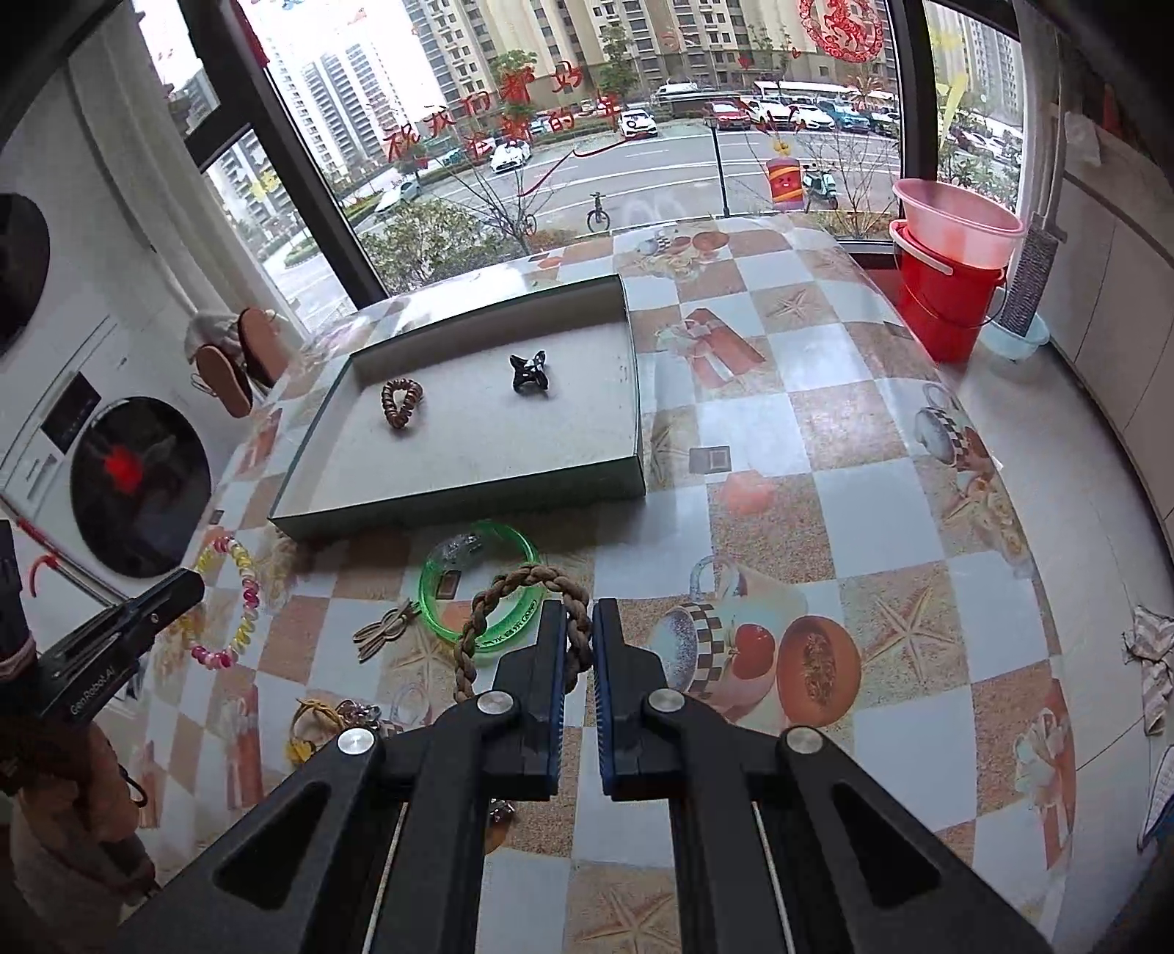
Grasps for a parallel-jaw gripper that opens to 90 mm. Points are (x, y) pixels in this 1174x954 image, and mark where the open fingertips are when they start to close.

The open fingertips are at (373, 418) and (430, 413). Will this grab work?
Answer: Yes

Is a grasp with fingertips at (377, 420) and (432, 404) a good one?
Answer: Yes

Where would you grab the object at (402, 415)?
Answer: [[382, 412], [431, 401]]

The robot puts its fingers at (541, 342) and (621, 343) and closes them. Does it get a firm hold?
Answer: No

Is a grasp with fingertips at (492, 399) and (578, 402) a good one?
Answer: No

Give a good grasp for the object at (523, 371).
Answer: [[503, 388], [562, 362]]

